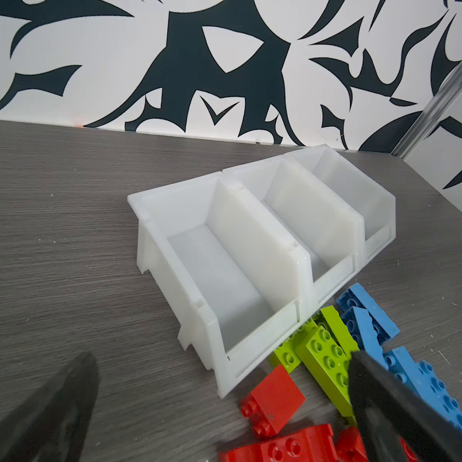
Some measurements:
Compared with the jaws, the legos is further to the right in the image.
The vertical direction in the picture that takes the legos to the containers at (292, 256) is up.
Compared with the containers at (292, 256), the jaws are further to the left in the image.
